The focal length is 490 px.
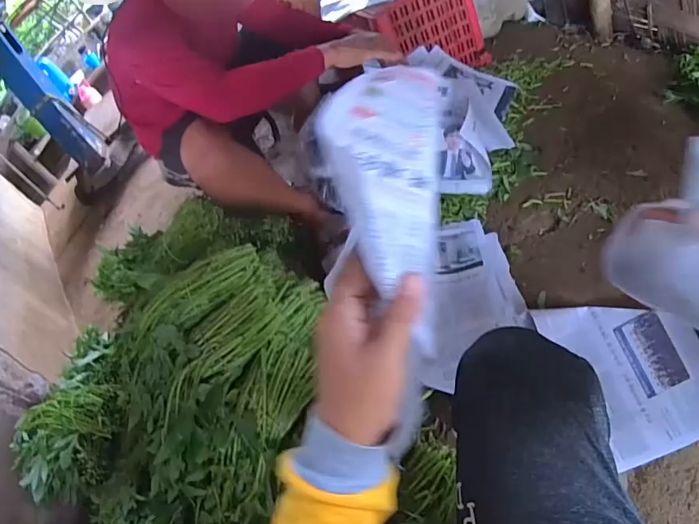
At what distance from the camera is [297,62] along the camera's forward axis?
3.001 feet

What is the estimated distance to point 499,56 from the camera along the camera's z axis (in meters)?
1.409

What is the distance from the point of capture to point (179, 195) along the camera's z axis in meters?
1.759

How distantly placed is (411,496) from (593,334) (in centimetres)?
43.2

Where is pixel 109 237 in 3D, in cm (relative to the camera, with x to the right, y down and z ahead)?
(-97.2, -12.2, 179.0)

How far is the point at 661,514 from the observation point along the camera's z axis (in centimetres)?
58.9

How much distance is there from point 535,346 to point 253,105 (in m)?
0.714

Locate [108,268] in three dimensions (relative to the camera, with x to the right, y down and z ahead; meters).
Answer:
(-0.581, -0.002, 1.062)

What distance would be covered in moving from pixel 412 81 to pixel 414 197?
143 millimetres

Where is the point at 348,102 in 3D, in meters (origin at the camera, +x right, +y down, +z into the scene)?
(-0.007, -0.130, 0.390)

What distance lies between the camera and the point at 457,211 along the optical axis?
111.2 cm

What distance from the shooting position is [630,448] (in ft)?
2.189

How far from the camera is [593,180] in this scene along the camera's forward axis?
100.7cm

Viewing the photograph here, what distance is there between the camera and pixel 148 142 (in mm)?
1165

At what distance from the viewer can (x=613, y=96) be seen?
1139 mm
